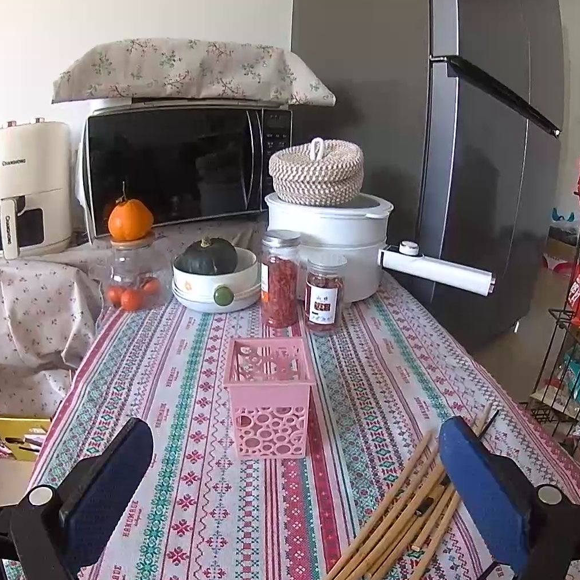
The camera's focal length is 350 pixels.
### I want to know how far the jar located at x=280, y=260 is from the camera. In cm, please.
53 cm

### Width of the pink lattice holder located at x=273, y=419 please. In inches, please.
3 in

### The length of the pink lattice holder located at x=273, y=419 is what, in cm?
12 cm

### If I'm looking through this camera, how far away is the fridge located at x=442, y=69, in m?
0.54 m

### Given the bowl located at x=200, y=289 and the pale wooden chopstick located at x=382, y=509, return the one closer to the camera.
The pale wooden chopstick

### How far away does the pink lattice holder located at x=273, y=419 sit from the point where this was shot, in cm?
31 cm

